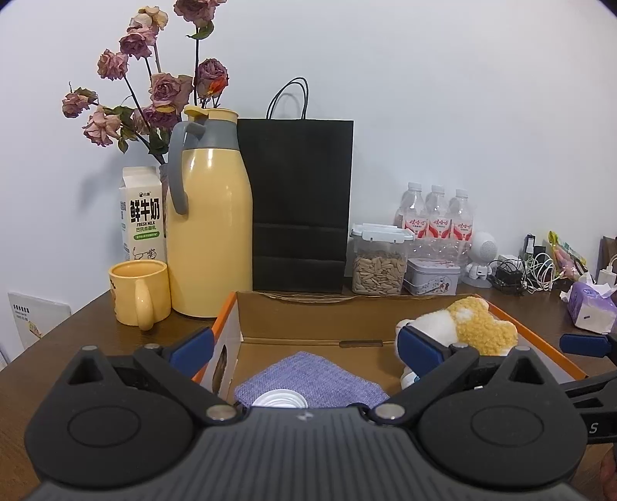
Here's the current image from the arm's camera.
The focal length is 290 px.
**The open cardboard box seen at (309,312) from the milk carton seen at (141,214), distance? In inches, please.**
13.5

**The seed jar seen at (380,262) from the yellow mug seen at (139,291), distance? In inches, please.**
15.8

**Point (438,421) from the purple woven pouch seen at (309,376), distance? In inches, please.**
7.6

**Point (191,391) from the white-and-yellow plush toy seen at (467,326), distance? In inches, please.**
10.6

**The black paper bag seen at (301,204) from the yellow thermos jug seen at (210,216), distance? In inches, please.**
7.4

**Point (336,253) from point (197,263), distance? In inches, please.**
10.1

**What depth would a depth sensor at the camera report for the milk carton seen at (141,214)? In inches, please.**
17.5

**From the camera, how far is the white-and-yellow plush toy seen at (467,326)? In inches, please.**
10.0

